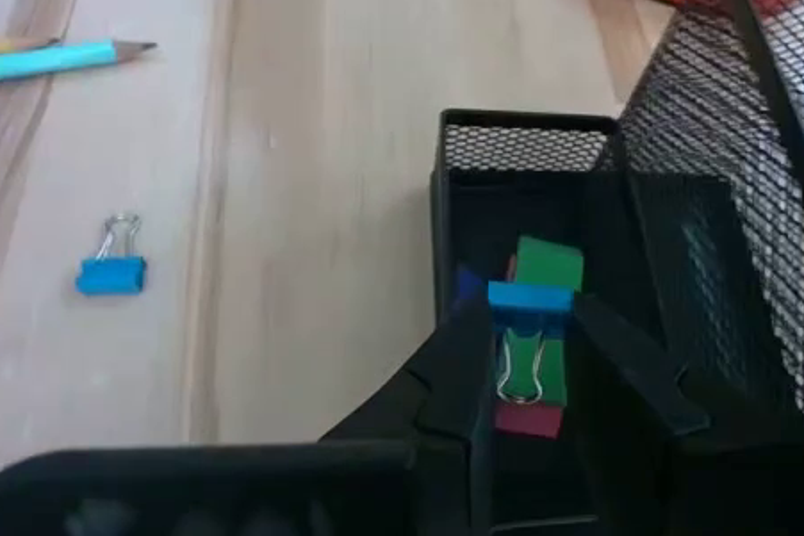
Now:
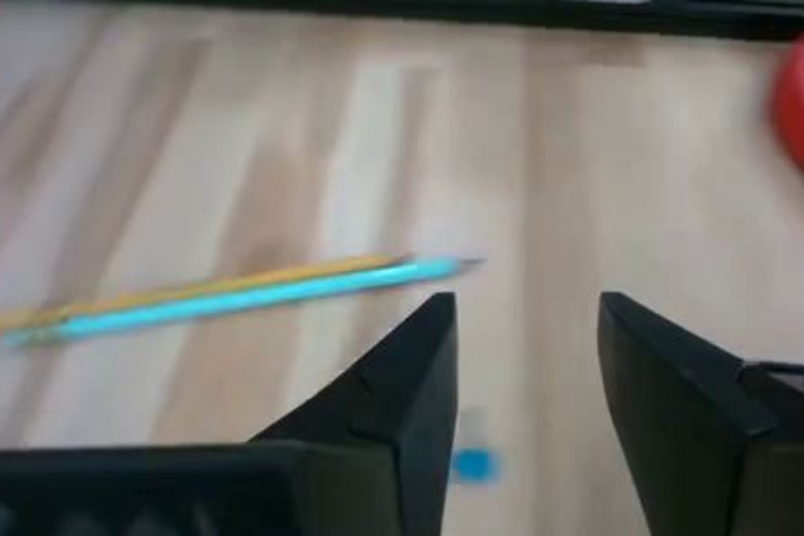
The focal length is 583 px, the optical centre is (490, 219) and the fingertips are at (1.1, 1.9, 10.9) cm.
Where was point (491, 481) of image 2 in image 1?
[138, 292]
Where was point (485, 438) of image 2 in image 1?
[135, 246]
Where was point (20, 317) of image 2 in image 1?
out of view
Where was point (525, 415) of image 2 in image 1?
[187, 219]
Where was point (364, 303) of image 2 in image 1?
out of view
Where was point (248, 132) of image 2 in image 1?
out of view
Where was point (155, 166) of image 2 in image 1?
out of view
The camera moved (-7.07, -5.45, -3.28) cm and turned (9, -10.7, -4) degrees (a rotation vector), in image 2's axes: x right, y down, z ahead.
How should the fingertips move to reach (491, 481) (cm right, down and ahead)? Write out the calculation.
Same point in image 1: (138, 292)
Lens distortion: small
With the camera's turn undone = (138, 292) rotated by (-9, 10.7, 4) degrees = (259, 357)
Shift in x = 259 - 491 = -232 px
Pixels from centre = 259 - 490 = -231 px
Depth = (focal length * move right - pixels from centre * move ahead) / shift = (583 * (-7.07) - (-231) * (-3.28)) / (-232) = (-4121.81 - 757.68) / (-232) = -4879.49 / (-232) = 21.0 cm
Right of the camera = (x - centre x) * depth / focal length = (491 - 490) * 21.0 / 583 = 0.0 cm
Down from the camera = (y - centre y) * depth / focal length = (481 - 219) * 21.0 / 583 = 9.4 cm
From the fingertips = (right, down, depth) - fingertips = (0.0, 9.4, 21.0) - (1.1, 1.9, 10.9) = (-1.1, 7.5, 10.1) cm
Would the fingertips close on that exact spot? no
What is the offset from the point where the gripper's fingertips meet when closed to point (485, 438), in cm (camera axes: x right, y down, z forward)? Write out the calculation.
Same point in image 1: (135, 246)
Lens distortion: small
With the camera's turn undone = (135, 246) rotated by (-9, 10.7, 4) degrees = (262, 313)
Shift in x = 262 - 485 = -223 px
Pixels from centre = 262 - 490 = -228 px
Depth = (focal length * move right - pixels from centre * move ahead) / shift = (583 * (-7.07) - (-228) * (-3.28)) / (-223) = (-4121.81 - 747.84) / (-223) = -4869.65 / (-223) = 21.8 cm
Right of the camera = (x - centre x) * depth / focal length = (485 - 490) * 21.8 / 583 = -0.2 cm
Down from the camera = (y - centre y) * depth / focal length = (438 - 219) * 21.8 / 583 = 8.2 cm
From the fingertips = (right, down, depth) - fingertips = (-0.2, 8.2, 21.8) - (1.1, 1.9, 10.9) = (-1.3, 6.3, 10.9) cm
Would the fingertips close on that exact spot? no
